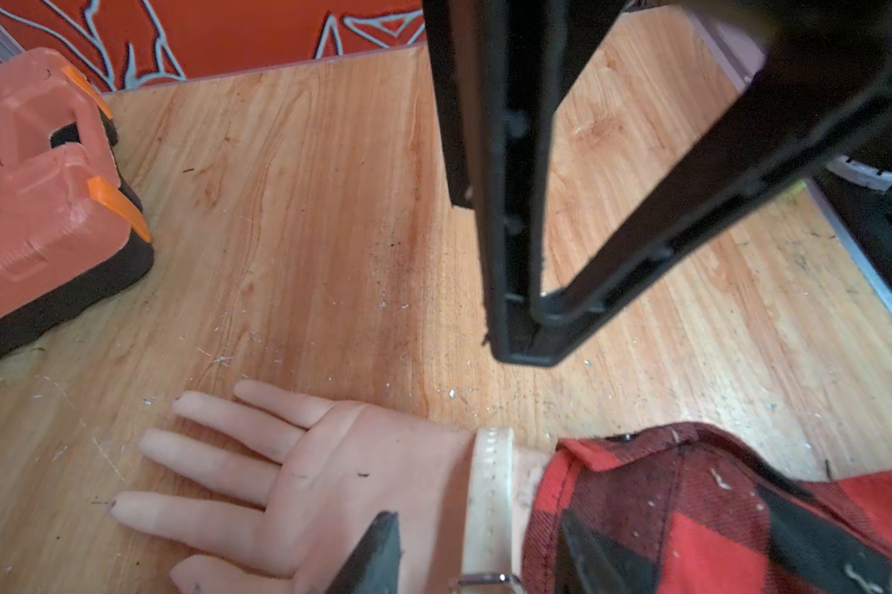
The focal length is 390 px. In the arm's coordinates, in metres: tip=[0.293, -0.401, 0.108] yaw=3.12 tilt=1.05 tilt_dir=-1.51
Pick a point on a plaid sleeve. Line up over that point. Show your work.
Plaid sleeve: at (866, 569)
Going straight down, the gripper lands at: (487, 539)
Error right in the image ≈ 0.103 m
Error up in the image ≈ -0.009 m
Image right, in the arm's axes = (cos(yaw), sin(yaw)) = (cos(3.12), sin(3.12)) = (-1.000, 0.022)
Image up, in the arm's axes = (-sin(yaw), cos(yaw)) = (-0.022, -1.000)
Move = error right × image right + error up × image up = 0.103 × (-1.000, 0.022) + (-0.009) × (-0.022, -1.000) = (-0.103, 0.011) m
Goal = tip + move = (0.293, -0.401) + (-0.103, 0.011) = (0.190, -0.390) m
Distance to move = √((-0.103)² + 0.011²) = 0.104 m
Already lined up (within 0.02 m)? 0.104 ≥ 0.02, so no
